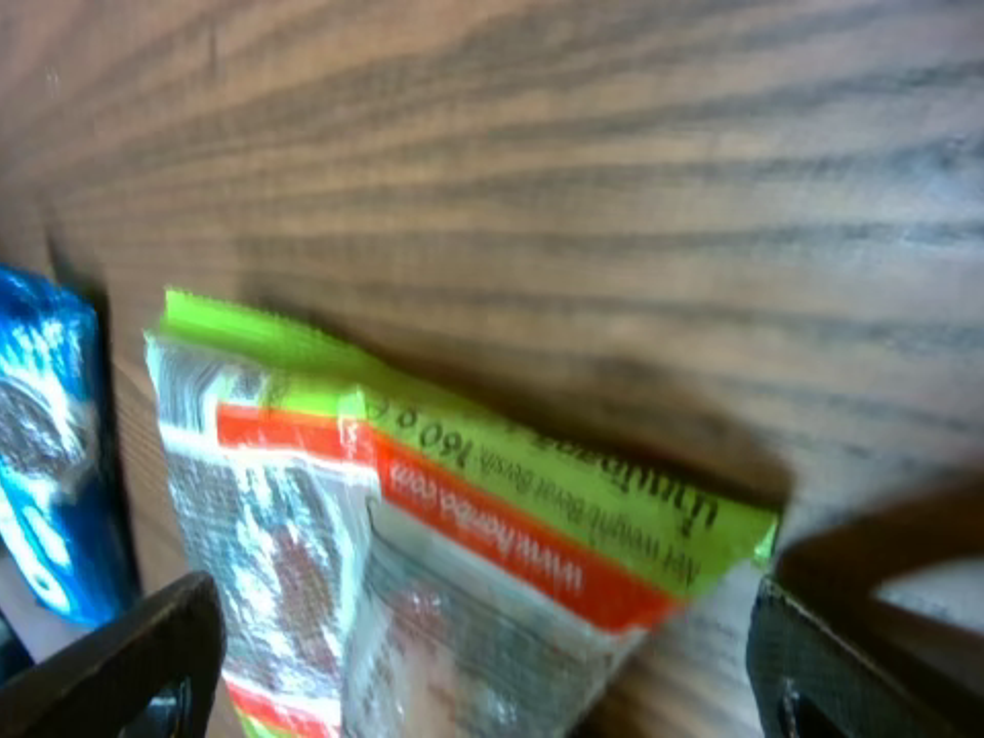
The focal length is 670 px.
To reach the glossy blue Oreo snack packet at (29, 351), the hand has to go left.
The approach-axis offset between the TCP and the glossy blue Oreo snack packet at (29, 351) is 145 mm.
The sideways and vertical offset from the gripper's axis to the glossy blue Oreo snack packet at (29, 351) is 164 mm left and 23 mm down.
